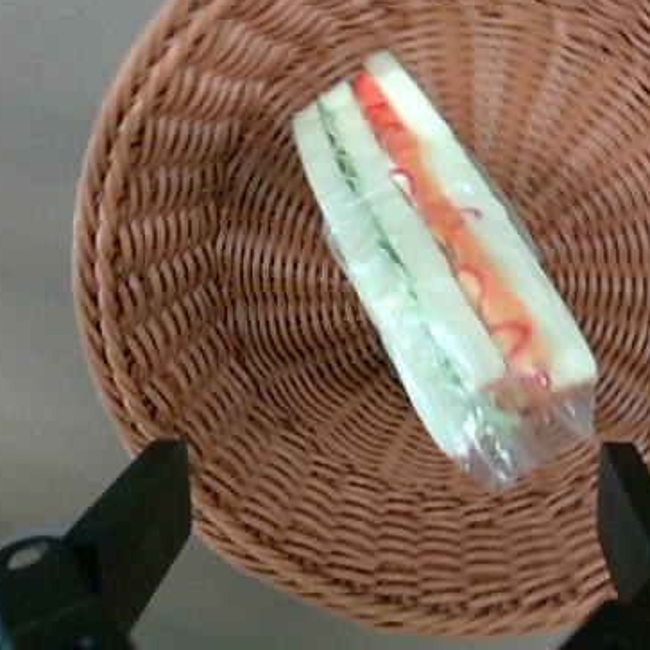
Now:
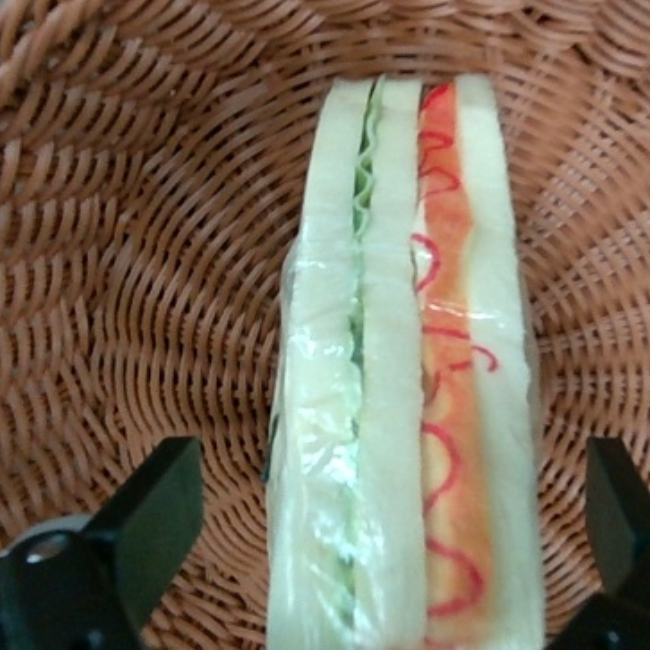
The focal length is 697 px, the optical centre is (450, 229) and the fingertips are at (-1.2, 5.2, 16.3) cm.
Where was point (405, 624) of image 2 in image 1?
[489, 369]
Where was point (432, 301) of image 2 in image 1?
[421, 201]
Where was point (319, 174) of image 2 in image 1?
[314, 174]
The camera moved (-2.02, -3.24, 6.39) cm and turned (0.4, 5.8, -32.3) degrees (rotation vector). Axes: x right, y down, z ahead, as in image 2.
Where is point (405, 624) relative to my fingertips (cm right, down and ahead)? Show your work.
In image 1: (489, 369)
Lens distortion: small
Without the rotation = (489, 369) rotated by (-0.4, -5.8, 32.3) degrees = (339, 354)
Parallax in y = 354 - 624 = -270 px
Pixels from centre = 354 - 229 = 125 px
Depth = (focal length * move down - pixels from centre * move ahead) / parallax = (697 * (-3.24) - 125 * 6.39) / (-270) = (-2258.28 - 798.75) / (-270) = -3057.03 / (-270) = 11.3 cm
Right of the camera = (x - centre x) * depth / focal length = (405 - 450) * 11.3 / 697 = -0.7 cm
Down from the camera = (y - centre y) * depth / focal length = (624 - 229) * 11.3 / 697 = 6.4 cm
From the fingertips = (right, down, depth) - fingertips = (-0.7, 6.4, 11.3) - (-1.2, 5.2, 16.3) = (0.5, 1.2, -5.0) cm
Would the fingertips close on that exact spot? no
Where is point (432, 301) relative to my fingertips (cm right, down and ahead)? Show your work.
In image 1: (421, 201)
Lens distortion: small
Without the rotation = (421, 201) rotated by (-0.4, -5.8, 32.3) degrees = (372, 175)
Parallax in y = 175 - 301 = -126 px
Pixels from centre = 175 - 229 = -54 px
Depth = (focal length * move down - pixels from centre * move ahead) / parallax = (697 * (-3.24) - (-54) * 6.39) / (-126) = (-2258.28 - (-345.06)) / (-126) = -1913.22 / (-126) = 15.2 cm
Right of the camera = (x - centre x) * depth / focal length = (432 - 450) * 15.2 / 697 = -0.4 cm
Down from the camera = (y - centre y) * depth / focal length = (301 - 229) * 15.2 / 697 = 1.6 cm
From the fingertips = (right, down, depth) - fingertips = (-0.4, 1.6, 15.2) - (-1.2, 5.2, 16.3) = (0.8, -3.6, -1.1) cm
Would the fingertips close on that exact spot? no
